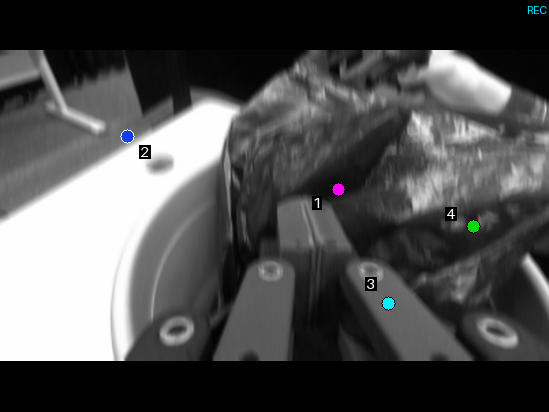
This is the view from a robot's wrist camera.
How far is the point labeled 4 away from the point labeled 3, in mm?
74
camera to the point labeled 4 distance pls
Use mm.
112
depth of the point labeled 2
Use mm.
1699
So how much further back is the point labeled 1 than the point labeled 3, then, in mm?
104
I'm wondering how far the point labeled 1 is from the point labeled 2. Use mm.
1810
